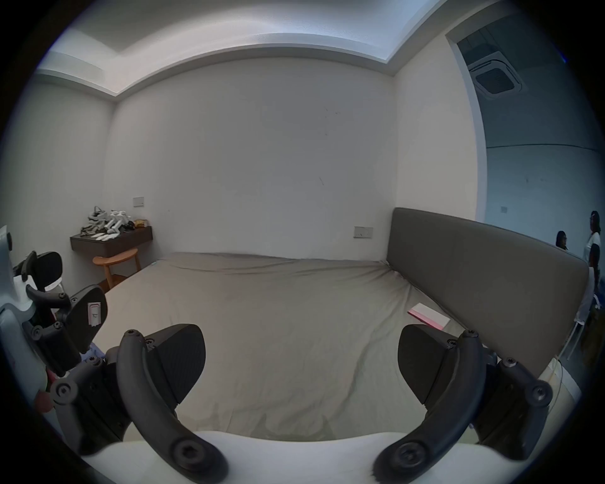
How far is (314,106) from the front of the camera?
118.8cm

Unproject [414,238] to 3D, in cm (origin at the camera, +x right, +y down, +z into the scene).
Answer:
(78.5, -3.1, 110.2)

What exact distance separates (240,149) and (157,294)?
3.909 feet

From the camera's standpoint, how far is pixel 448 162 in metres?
0.775

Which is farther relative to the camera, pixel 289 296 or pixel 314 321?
pixel 289 296

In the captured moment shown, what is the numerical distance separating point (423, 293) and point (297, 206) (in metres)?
1.121

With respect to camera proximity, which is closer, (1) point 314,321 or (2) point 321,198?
(1) point 314,321

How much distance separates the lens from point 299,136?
1.254 m

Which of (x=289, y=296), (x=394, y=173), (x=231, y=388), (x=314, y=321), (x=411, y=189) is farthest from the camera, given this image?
(x=394, y=173)

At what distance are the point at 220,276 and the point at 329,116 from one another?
1.472 m

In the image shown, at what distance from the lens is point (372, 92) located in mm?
1159

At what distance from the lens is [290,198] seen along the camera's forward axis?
137.7 centimetres

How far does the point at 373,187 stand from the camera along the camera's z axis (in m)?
1.387

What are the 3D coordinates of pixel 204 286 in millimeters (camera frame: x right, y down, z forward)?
(-578, 259, 927)

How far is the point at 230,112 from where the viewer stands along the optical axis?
3.786 feet

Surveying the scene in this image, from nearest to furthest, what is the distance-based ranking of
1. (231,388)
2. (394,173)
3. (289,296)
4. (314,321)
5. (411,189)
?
(231,388)
(314,321)
(289,296)
(411,189)
(394,173)

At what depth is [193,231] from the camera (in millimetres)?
1390

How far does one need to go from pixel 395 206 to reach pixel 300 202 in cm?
84.6

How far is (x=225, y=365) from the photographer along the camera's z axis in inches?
18.05

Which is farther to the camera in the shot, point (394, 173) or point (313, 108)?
point (394, 173)

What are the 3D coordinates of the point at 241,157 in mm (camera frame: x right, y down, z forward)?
(-485, -680, 1266)

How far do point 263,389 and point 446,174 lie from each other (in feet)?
4.501

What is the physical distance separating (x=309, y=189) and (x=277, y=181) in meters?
0.264
